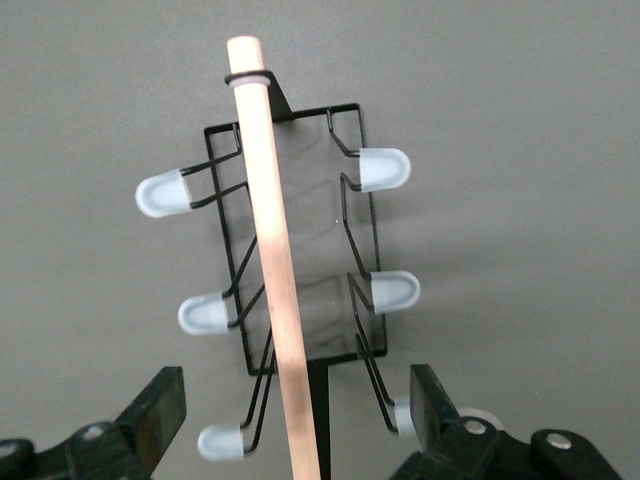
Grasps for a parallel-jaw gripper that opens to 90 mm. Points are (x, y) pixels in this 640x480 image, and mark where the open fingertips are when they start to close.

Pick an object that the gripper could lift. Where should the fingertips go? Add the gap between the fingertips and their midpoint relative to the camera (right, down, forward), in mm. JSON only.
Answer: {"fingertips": [[367, 131], [371, 207]], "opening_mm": 41, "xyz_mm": [26, -41, 214]}

